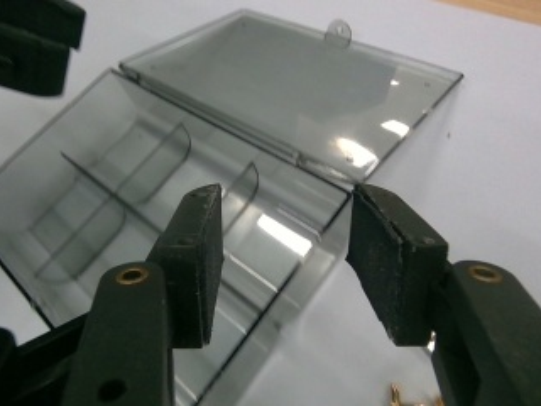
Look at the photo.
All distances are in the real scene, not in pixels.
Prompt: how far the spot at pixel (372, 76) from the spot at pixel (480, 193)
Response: about 104 mm

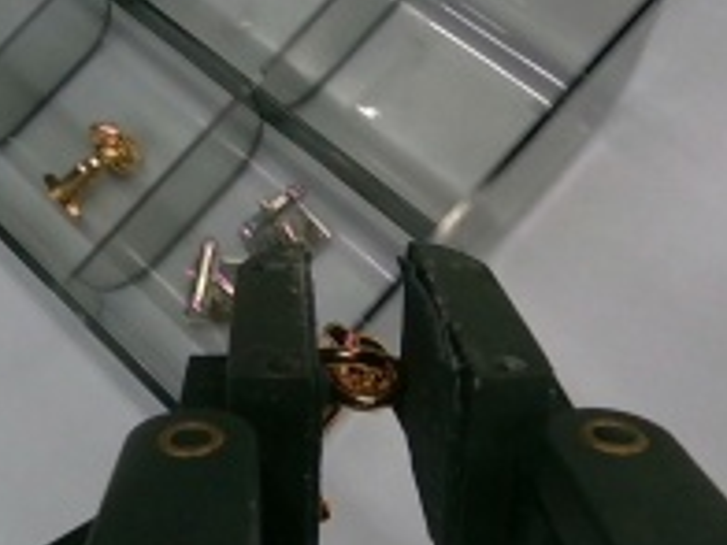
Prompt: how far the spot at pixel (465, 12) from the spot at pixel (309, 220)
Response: about 66 mm

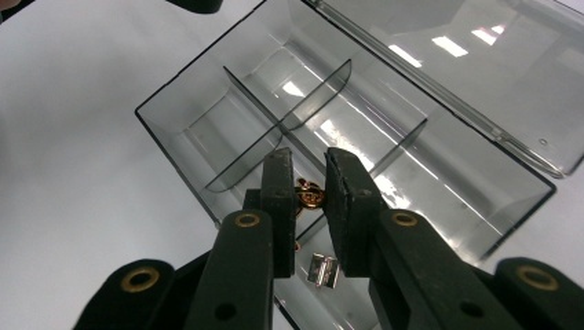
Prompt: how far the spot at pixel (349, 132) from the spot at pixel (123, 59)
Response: about 205 mm

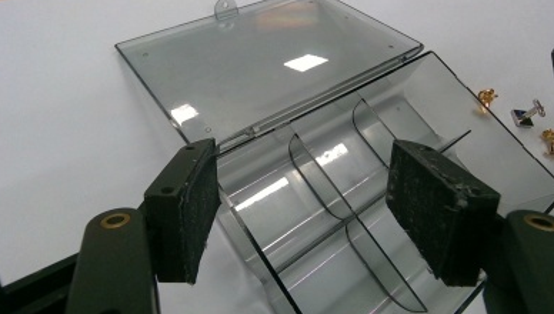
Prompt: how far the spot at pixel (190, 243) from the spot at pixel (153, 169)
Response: about 125 mm

